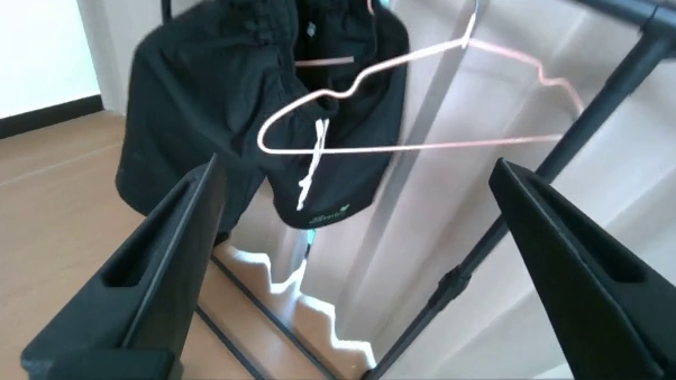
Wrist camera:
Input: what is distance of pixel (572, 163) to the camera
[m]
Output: around 0.524 m
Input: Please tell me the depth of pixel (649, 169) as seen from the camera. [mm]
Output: around 518 mm
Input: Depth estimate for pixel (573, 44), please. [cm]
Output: around 49.2 cm
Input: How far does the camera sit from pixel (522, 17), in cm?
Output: around 50.1 cm
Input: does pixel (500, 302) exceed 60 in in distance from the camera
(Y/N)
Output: N
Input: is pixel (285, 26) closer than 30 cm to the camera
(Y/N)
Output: N
